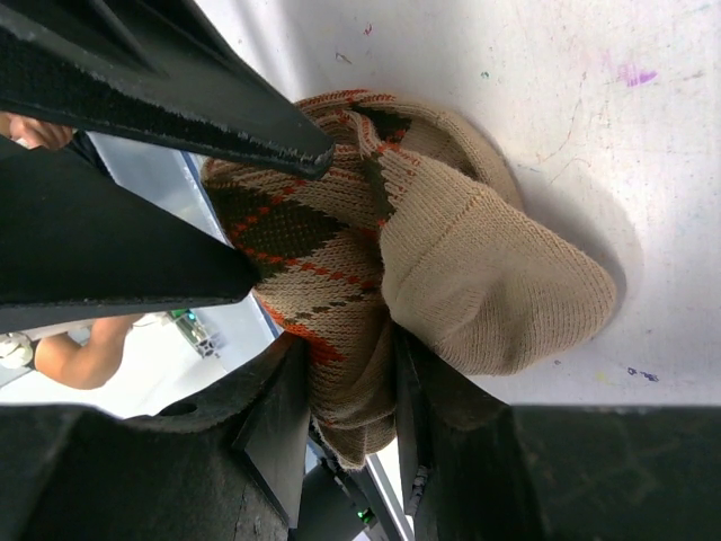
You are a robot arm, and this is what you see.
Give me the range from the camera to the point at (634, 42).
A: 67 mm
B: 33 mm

A

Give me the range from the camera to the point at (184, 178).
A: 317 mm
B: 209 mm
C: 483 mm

A

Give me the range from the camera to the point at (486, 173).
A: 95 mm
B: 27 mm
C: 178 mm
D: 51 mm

A

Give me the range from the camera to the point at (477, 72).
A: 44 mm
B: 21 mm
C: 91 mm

C

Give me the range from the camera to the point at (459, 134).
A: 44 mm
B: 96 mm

B

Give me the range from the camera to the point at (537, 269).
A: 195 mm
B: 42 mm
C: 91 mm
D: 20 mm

C

